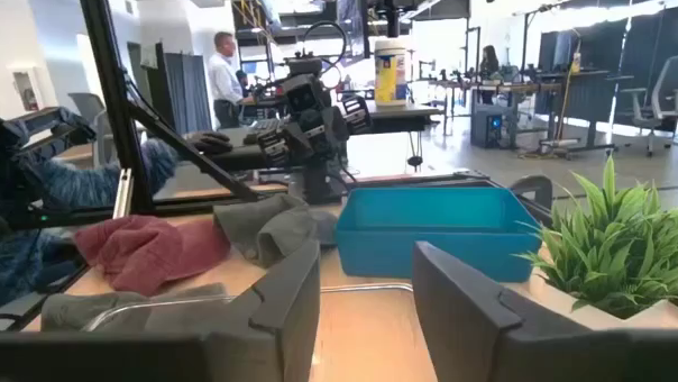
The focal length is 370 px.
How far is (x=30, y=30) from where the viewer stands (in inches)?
128.23

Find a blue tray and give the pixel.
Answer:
(433, 227)

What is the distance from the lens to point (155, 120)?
2.360ft

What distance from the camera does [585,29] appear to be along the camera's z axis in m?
4.34

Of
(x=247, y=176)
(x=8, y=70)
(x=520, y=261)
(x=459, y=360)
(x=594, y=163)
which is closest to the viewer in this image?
(x=459, y=360)

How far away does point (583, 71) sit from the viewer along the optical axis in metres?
4.22

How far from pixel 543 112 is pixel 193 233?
513.4 centimetres

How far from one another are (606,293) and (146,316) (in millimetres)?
418

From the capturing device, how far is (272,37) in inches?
171.79

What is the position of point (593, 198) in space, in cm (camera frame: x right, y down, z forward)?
(21.0, 0.6, 30.0)

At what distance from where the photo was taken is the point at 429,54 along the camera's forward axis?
15.561 ft

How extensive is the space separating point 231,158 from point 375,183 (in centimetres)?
41.0

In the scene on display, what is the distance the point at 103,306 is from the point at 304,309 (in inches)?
16.26

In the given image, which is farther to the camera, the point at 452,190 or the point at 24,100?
the point at 24,100

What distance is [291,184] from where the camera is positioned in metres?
0.82

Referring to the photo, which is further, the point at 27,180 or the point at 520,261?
the point at 27,180

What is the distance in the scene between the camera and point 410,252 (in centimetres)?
44.1

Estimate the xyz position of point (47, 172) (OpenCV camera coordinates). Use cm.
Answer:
(-58.9, -3.7, 72.0)
